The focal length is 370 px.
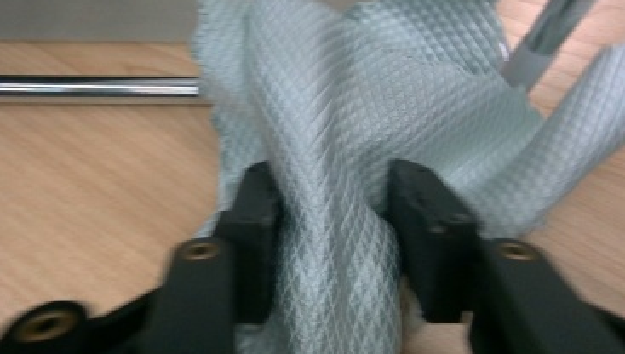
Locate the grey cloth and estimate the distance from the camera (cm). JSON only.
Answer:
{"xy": [355, 111], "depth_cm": 9.3}

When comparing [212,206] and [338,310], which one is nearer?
[338,310]

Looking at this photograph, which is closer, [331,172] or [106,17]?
[331,172]

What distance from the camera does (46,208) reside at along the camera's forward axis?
0.371 feet

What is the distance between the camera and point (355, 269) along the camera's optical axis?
79mm

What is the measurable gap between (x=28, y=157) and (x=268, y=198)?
96 millimetres

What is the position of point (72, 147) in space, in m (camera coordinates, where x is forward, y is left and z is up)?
(0.123, 0.081, 0.010)

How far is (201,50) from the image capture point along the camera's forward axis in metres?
0.103

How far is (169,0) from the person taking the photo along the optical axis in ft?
0.507

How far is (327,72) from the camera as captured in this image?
0.091 meters

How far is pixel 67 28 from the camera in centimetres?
14.7

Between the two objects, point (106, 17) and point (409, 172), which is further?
point (106, 17)

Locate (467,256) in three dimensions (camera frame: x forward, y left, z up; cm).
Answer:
(6.8, -2.8, -1.4)

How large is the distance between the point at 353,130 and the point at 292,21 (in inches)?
1.27

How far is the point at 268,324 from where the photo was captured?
7.5 cm

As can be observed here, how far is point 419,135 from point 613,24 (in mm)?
121

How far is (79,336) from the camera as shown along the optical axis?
51 millimetres

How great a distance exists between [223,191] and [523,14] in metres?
0.140
